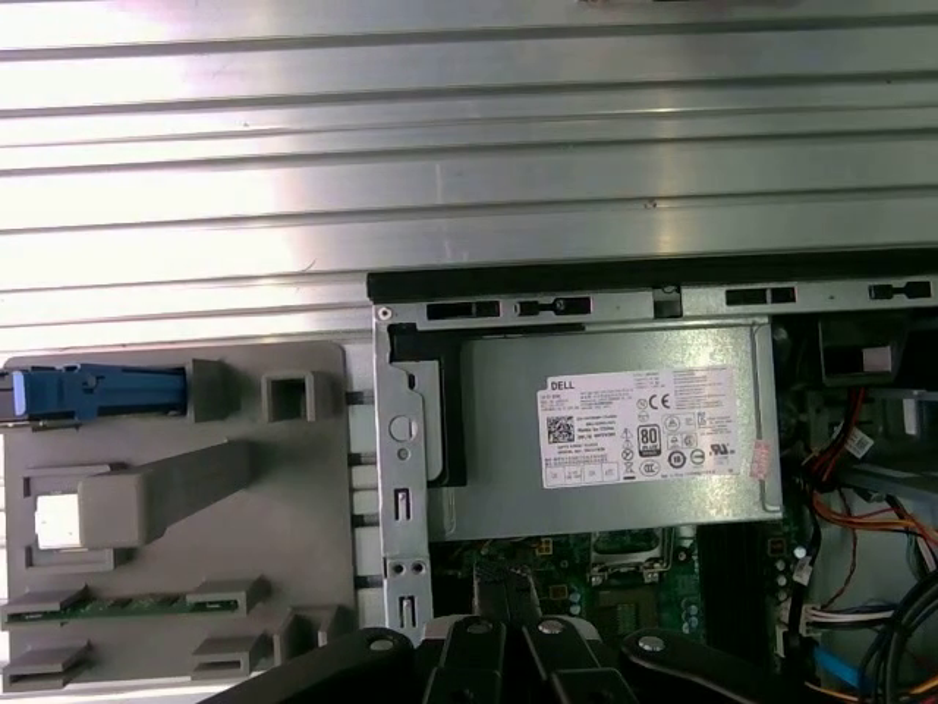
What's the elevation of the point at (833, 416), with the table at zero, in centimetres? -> 4cm
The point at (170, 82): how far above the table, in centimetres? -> 0cm
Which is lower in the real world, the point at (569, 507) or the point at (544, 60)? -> the point at (544, 60)
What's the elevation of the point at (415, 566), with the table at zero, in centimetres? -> 17cm
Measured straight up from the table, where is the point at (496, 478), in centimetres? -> 15cm
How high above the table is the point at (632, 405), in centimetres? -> 16cm
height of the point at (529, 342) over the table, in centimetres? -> 16cm
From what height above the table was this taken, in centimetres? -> 38cm
